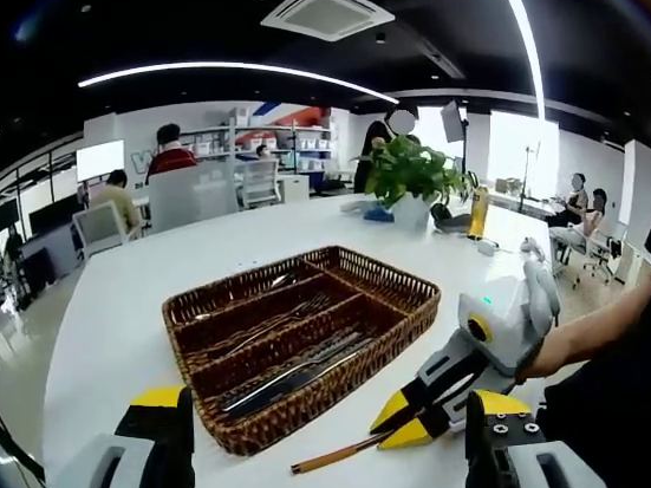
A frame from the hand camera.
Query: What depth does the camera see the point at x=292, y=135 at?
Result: Approximately 452.5 cm
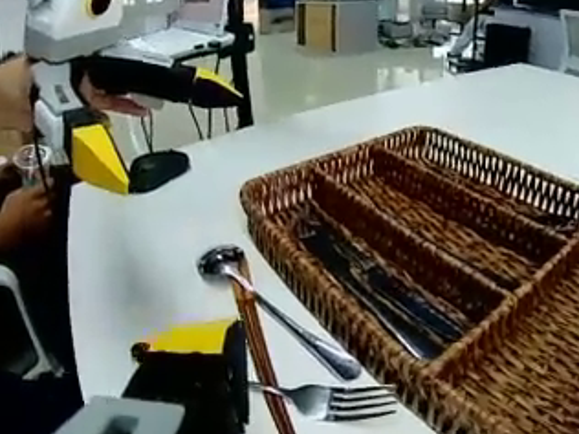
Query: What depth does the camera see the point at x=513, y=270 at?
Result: Approximately 28.0 cm
